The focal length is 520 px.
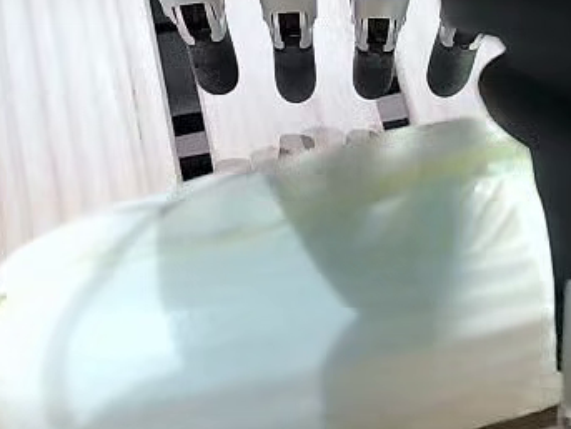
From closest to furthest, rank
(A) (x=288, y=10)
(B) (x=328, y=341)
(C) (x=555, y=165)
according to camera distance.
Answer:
(C) (x=555, y=165), (B) (x=328, y=341), (A) (x=288, y=10)

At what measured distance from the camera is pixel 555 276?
65mm

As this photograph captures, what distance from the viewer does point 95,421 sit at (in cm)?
11.9

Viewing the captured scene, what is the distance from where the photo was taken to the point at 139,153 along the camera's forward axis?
0.188 metres

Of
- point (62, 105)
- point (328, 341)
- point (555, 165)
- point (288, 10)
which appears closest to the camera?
point (555, 165)

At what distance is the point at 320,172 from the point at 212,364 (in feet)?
0.178

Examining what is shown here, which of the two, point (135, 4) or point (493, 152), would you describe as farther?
point (135, 4)

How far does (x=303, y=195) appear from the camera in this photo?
13.4 cm

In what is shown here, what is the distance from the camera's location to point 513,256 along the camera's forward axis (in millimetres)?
111

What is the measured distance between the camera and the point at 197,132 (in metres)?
0.189

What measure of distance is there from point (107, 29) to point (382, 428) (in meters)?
0.163

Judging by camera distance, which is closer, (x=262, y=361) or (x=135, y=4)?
(x=262, y=361)

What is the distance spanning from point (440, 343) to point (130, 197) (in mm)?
117

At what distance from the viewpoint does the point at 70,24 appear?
0.639ft

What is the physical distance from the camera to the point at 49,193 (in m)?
0.185

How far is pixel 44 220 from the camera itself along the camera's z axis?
183 mm

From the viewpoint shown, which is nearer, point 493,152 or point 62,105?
point 493,152

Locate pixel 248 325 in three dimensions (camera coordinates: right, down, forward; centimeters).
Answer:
(-0.8, 2.4, 11.5)

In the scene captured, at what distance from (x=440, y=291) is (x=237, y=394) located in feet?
0.162

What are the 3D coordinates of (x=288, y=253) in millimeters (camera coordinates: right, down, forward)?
(1, 9, 123)

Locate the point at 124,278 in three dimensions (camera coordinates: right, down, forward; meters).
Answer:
(-0.037, 0.015, 0.128)

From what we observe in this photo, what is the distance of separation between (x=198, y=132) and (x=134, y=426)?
103 mm

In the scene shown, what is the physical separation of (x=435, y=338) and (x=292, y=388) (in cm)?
3.3
